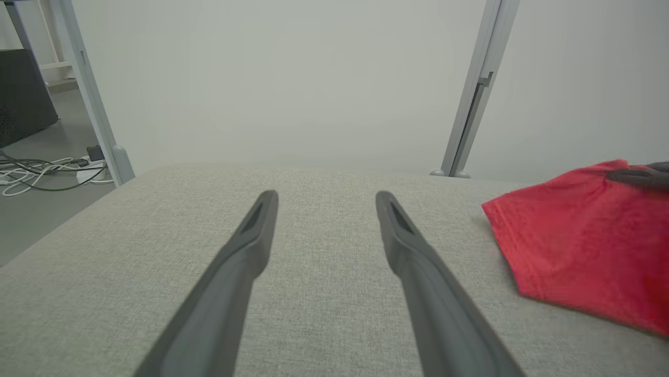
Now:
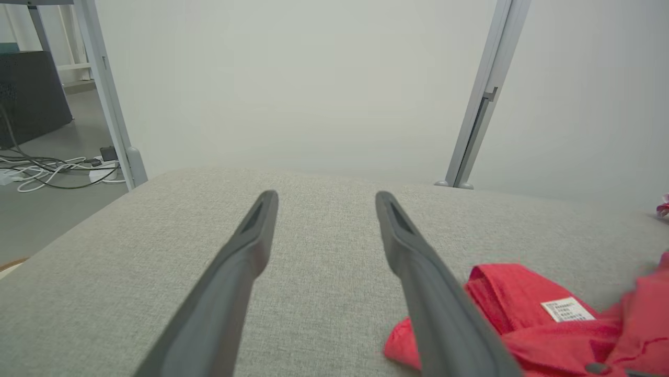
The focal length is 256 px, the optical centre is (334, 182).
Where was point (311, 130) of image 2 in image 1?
[302, 122]
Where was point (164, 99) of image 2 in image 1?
[148, 94]
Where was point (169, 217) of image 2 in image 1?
[149, 218]
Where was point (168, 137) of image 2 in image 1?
[154, 134]
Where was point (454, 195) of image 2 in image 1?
[451, 185]
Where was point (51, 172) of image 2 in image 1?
[37, 174]
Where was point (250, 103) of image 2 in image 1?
[237, 95]
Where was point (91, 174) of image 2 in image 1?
[78, 174]
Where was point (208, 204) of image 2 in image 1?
[192, 204]
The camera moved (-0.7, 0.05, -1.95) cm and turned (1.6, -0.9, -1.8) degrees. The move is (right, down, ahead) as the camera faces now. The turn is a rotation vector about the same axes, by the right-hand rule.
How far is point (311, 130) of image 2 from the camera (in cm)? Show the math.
Same point in image 1: (302, 122)
Lens distortion: small
Without the rotation = (302, 122) rotated by (-1.6, 0.9, 1.8) degrees = (308, 129)
Shift in x = 308 − 311 = -3 px, too small to triangulate
Estimated depth ≈ 69.8 cm
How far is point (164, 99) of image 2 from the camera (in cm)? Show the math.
Same point in image 1: (148, 94)
Lens distortion: small
Without the rotation = (148, 94) rotated by (-1.6, 0.9, 1.8) degrees = (158, 97)
Shift in x = 158 − 164 = -6 px, too small to triangulate
Estimated depth ≈ 70.6 cm
